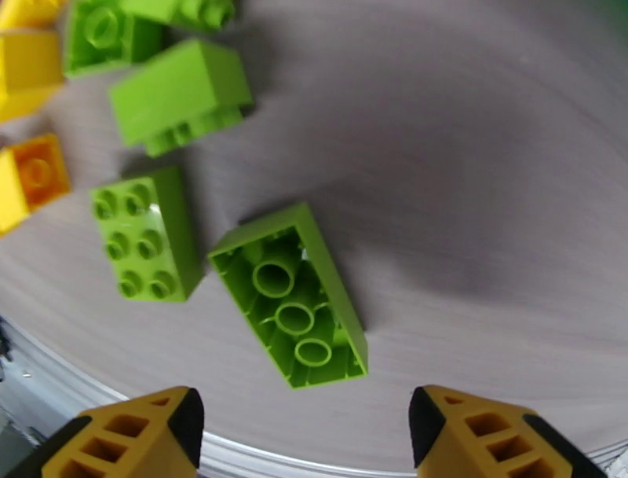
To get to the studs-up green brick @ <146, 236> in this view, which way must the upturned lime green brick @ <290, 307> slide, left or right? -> left
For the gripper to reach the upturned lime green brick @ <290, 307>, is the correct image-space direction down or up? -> up
